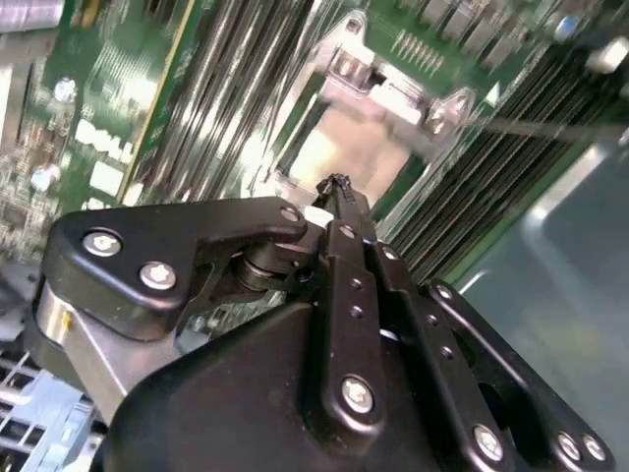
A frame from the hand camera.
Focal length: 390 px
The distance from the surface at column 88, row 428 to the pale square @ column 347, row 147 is 22 cm.
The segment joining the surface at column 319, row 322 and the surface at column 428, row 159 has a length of 12 cm.
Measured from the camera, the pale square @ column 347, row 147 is 17 cm away.
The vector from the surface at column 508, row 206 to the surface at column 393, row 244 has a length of 6 cm.
